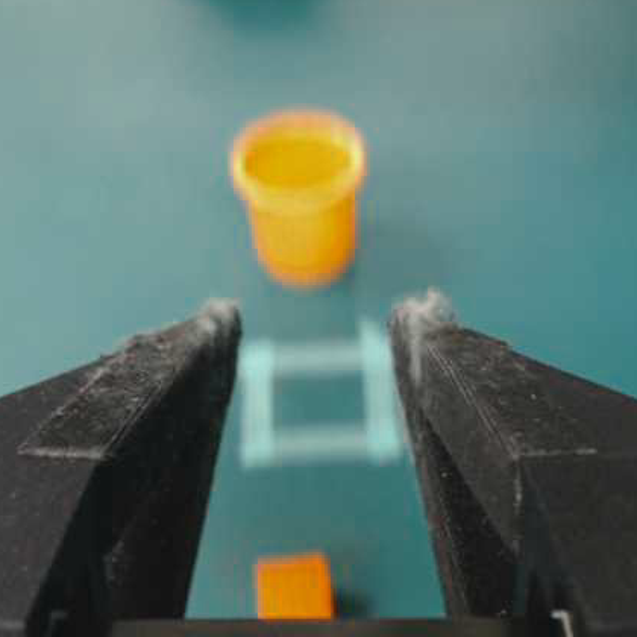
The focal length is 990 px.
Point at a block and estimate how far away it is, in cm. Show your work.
Pixel: (293, 586)
Opposite edges: (257, 586), (332, 586)
Size in pixels = 332 − 257 = 75 px
True size ≈ 2.6 cm
Distance from the camera = focal length × true size / size in pixels = 990 × 2.6 / 75 = 34.3 cm
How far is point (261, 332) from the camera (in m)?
0.467
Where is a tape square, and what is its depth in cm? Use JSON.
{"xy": [317, 402], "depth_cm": 43.7}
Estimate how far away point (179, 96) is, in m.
0.606
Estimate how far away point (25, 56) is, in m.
0.646
